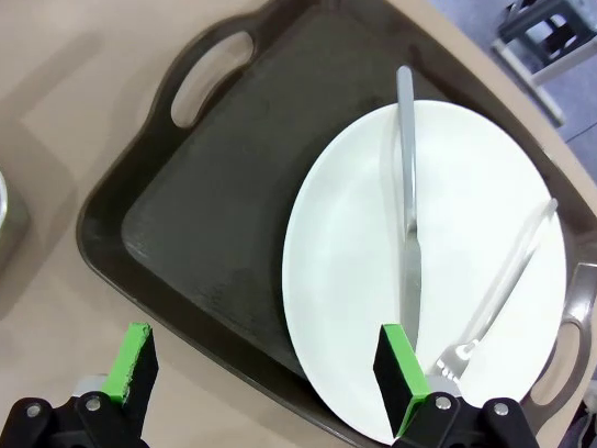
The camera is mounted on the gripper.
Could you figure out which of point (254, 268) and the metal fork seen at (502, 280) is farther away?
the metal fork seen at (502, 280)
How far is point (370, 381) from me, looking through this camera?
26.2 centimetres
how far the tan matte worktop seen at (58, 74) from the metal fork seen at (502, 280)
38.5 centimetres
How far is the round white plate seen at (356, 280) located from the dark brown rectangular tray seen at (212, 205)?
11.0 centimetres
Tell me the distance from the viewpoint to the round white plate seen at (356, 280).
27.2 centimetres
